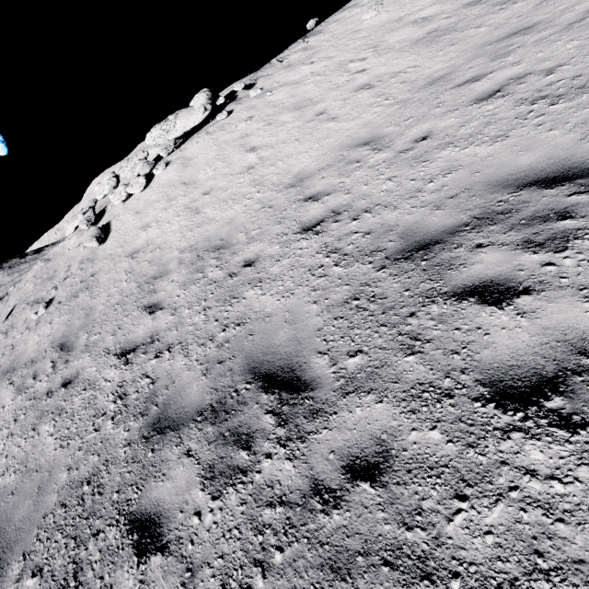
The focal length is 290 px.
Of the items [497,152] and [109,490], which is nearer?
[109,490]

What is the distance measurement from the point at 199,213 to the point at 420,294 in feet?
22.1

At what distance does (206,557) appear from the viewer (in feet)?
8.22

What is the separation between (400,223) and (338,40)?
11.7 m

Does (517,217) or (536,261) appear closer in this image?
(536,261)

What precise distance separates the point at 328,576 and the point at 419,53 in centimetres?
1122

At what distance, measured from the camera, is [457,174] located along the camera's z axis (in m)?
4.57

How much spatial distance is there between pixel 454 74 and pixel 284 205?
5.02 metres

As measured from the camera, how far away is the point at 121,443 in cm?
399

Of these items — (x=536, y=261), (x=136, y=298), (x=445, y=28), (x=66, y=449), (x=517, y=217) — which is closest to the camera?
(x=536, y=261)

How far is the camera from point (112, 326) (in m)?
6.33

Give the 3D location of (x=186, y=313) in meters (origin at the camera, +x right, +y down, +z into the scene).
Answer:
(-2.03, 0.35, 5.53)

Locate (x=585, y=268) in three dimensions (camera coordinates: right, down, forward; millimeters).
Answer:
(2608, -235, 2637)

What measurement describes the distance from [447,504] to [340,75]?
1142 centimetres

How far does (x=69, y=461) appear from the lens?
4.20m

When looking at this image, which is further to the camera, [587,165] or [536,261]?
[587,165]

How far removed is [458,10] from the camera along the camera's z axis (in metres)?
8.80

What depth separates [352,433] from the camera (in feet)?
8.66

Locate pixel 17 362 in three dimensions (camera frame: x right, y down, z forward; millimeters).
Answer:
(-6621, 1614, 7027)

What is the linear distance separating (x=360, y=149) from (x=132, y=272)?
6.45m

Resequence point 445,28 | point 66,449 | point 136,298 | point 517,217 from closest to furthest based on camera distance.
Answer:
point 517,217 → point 66,449 → point 136,298 → point 445,28

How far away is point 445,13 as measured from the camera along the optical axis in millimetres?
9078

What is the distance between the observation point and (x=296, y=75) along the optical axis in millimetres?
11328
